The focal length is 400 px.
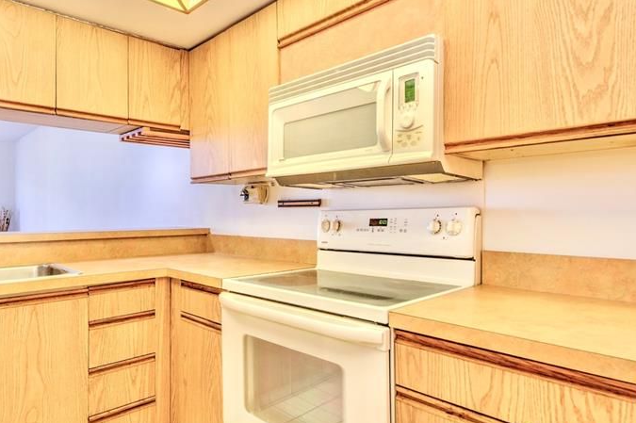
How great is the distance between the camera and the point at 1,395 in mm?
1371

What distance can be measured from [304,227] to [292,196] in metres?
0.19

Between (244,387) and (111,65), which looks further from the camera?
(111,65)

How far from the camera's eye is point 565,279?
1.36m

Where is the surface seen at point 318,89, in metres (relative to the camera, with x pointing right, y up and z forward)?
(-0.01, 0.47, 1.54)

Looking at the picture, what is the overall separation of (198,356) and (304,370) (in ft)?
2.04

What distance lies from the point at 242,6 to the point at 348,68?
77 centimetres

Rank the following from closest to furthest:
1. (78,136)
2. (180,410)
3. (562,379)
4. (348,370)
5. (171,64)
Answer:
1. (562,379)
2. (348,370)
3. (180,410)
4. (171,64)
5. (78,136)

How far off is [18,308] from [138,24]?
149 centimetres

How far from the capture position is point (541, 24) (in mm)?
1133

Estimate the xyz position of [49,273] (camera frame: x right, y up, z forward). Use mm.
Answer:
(-1393, -322, 1906)

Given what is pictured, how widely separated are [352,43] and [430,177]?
0.59m

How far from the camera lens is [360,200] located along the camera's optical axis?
1.87 m

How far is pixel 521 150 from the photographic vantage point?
1.31 metres

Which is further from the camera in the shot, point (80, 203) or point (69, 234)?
point (80, 203)

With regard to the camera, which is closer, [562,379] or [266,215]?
[562,379]

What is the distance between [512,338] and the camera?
2.99 feet

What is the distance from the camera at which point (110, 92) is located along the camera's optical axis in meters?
2.00

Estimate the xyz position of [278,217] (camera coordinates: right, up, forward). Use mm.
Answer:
(-235, -29, 2225)

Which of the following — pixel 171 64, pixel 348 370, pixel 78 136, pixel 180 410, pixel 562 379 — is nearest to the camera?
pixel 562 379

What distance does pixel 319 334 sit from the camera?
3.93ft

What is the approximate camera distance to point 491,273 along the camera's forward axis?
4.91ft

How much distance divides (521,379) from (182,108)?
211 cm
